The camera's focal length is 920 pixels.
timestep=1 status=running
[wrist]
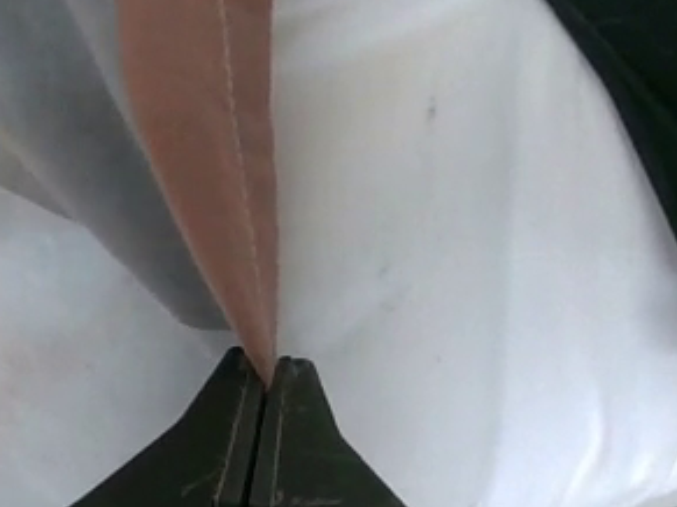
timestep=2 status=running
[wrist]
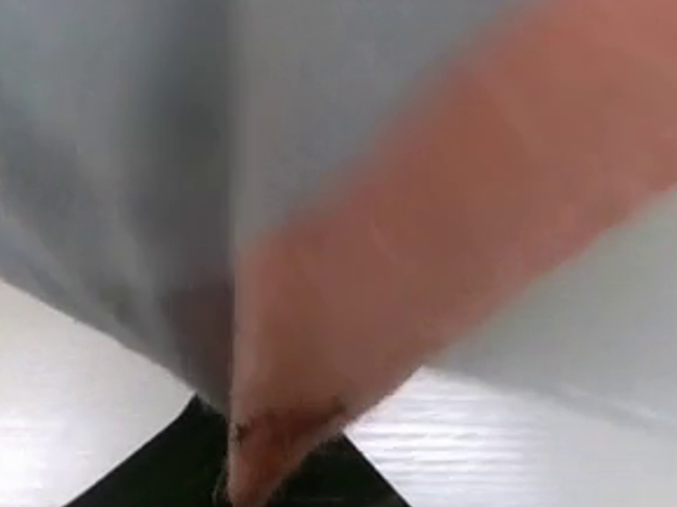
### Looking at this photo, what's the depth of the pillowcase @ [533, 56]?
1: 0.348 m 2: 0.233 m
2

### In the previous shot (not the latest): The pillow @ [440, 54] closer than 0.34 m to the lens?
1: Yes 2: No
1

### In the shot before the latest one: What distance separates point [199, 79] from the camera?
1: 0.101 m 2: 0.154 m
2

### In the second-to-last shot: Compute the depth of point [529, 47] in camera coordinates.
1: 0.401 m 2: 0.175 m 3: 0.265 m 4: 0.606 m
2

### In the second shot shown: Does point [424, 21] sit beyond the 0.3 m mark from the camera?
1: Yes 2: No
2

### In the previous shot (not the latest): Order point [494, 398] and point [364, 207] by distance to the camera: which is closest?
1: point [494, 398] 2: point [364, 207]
2

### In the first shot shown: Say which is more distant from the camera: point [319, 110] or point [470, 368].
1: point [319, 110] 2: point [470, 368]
2

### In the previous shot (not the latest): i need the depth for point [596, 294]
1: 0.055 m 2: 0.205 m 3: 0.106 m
2

